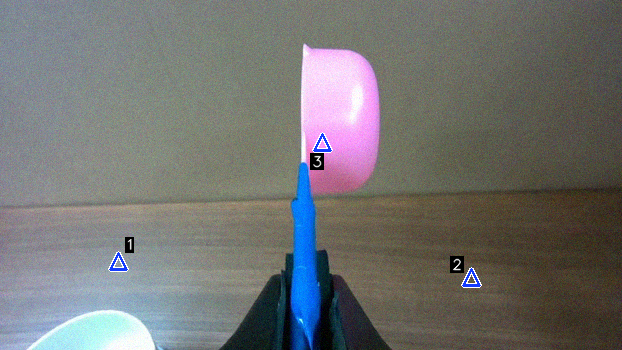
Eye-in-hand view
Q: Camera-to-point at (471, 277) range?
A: 43.5 cm
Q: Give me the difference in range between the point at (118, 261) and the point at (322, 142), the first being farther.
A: 39.0 cm
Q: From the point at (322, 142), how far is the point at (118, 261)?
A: 52.8 cm
